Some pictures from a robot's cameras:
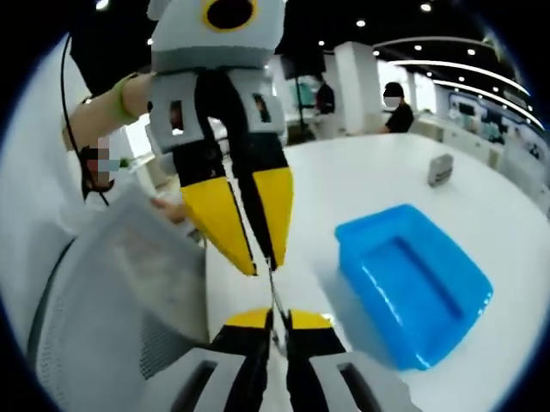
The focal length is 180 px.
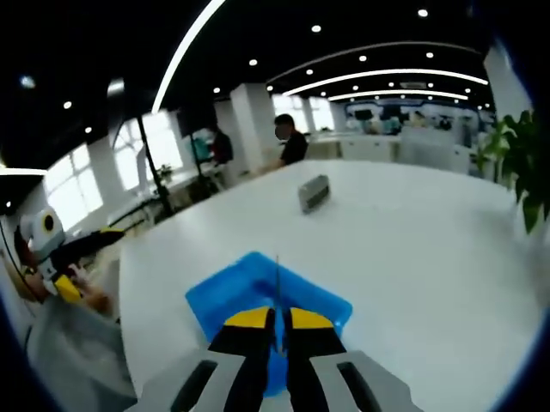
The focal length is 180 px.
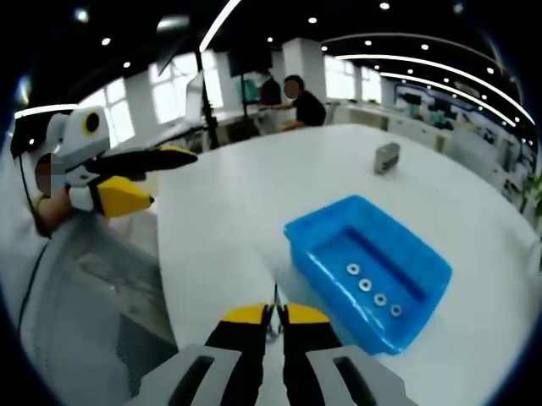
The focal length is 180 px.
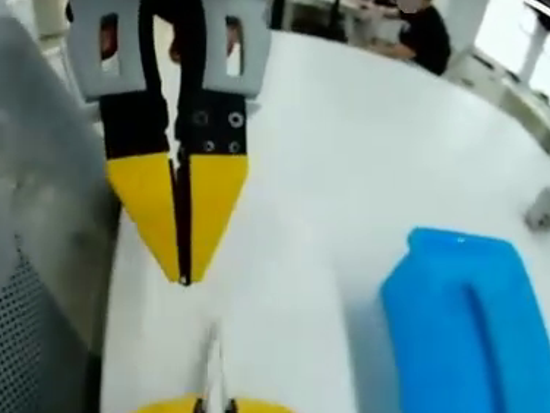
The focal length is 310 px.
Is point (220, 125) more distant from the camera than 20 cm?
no
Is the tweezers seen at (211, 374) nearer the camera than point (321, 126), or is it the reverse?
the tweezers seen at (211, 374)
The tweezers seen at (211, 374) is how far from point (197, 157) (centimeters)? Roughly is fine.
10 cm
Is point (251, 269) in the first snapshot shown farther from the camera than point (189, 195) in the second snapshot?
no
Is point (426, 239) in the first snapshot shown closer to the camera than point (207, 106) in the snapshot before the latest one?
yes
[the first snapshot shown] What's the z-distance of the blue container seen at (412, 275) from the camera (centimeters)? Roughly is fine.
17 cm
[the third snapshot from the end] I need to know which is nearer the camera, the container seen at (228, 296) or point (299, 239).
the container seen at (228, 296)
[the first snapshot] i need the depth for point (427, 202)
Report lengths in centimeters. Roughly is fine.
27 cm
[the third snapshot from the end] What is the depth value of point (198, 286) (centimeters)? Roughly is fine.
21 cm
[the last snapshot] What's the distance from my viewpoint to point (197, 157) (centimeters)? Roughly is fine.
10 cm
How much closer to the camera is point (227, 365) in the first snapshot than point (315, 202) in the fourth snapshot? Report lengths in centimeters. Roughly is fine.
20 cm
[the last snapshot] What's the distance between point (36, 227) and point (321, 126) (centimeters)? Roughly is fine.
28 cm
